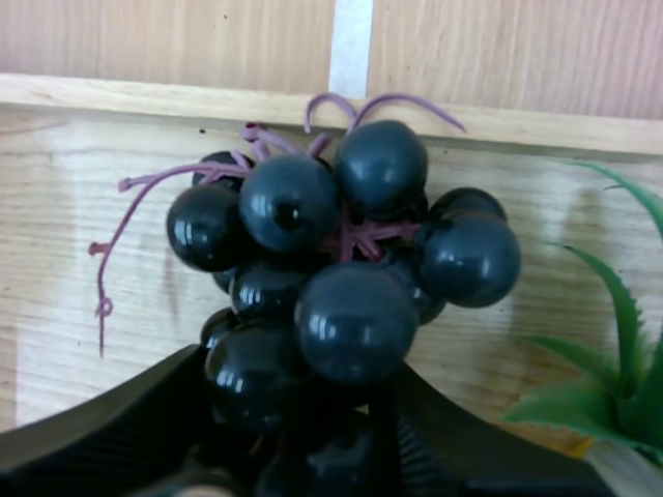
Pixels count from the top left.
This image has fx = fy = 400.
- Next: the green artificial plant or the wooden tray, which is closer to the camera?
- the green artificial plant
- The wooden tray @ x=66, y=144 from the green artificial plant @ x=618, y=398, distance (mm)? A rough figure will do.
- 170mm
